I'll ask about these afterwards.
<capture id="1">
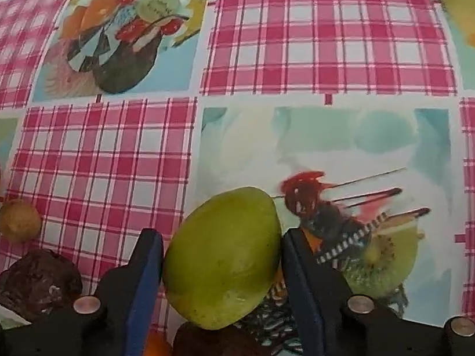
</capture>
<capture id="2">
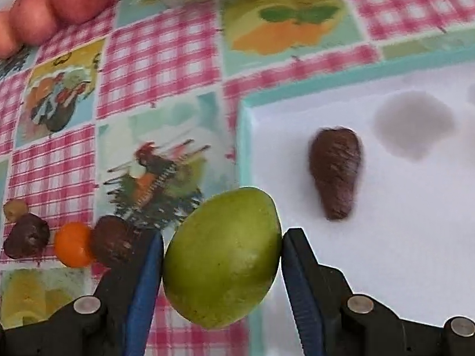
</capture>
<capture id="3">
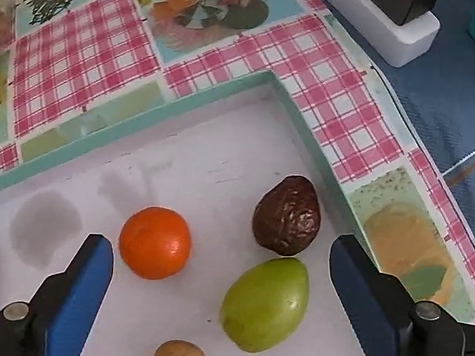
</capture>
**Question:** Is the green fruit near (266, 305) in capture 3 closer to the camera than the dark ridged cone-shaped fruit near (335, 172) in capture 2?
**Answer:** yes

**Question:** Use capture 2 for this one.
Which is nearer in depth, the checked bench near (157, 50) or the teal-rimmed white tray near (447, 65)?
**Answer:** teal-rimmed white tray

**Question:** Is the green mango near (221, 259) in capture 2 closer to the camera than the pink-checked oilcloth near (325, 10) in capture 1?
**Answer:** yes

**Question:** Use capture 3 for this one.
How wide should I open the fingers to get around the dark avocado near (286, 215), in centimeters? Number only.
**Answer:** 4.0

